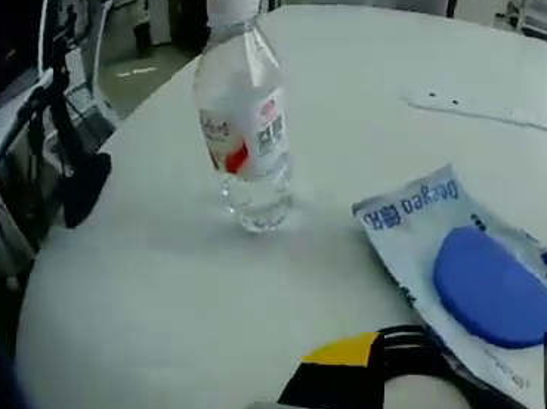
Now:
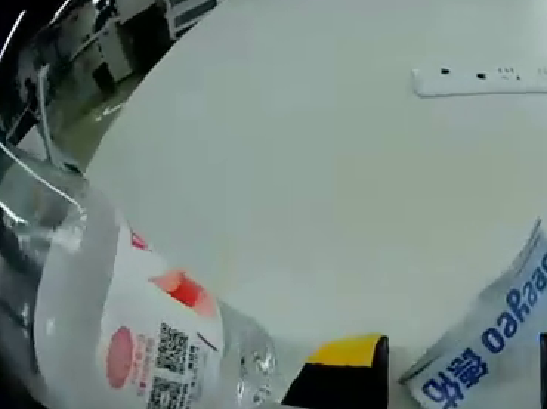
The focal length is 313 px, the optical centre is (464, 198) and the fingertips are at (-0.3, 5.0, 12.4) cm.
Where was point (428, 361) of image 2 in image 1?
[371, 203]
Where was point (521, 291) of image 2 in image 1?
[429, 189]
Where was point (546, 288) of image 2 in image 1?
[446, 198]
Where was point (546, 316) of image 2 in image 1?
[442, 212]
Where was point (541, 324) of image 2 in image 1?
[439, 213]
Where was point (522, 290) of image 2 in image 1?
[430, 189]
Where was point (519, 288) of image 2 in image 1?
[428, 187]
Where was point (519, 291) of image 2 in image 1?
[428, 188]
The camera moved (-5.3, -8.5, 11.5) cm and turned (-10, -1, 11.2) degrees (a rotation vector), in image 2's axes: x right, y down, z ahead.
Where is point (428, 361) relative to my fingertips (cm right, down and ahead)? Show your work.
Same point in image 1: (371, 203)
Lens distortion: too large to triangulate
Estimated depth ≈ 10.8 cm
Right of the camera ≈ -1.4 cm
Down from the camera ≈ 6.3 cm
Offset = (right, down, depth) - fingertips = (-1.4, 6.3, 10.8) - (-0.3, 5.0, 12.4) = (-1.1, 1.3, -1.6) cm
Would closing now pinch that exact spot? maybe
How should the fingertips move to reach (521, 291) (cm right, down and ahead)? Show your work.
Same point in image 1: (429, 189)
Lens distortion: small
With the camera's turn undone = (429, 189) rotated by (10, 1, -11.2) degrees = (427, 141)
Parallax in y = 141 - 291 = -150 px
Pixels from centre = 141 - 198 = -57 px
Depth = (focal length * move down - pixels from centre * move ahead) / parallax = (313 * (-8.5) - (-57) * 11.5) / (-150) = (-2660.5 - (-655.5)) / (-150) = -2005 / (-150) = 13.4 cm
Right of the camera ≈ 2.5 cm
Down from the camera ≈ 4.1 cm
Offset = (right, down, depth) - fingertips = (2.5, 4.1, 13.4) - (-0.3, 5.0, 12.4) = (2.8, -0.9, 1.0) cm
Would closing now pinch that exact spot? maybe
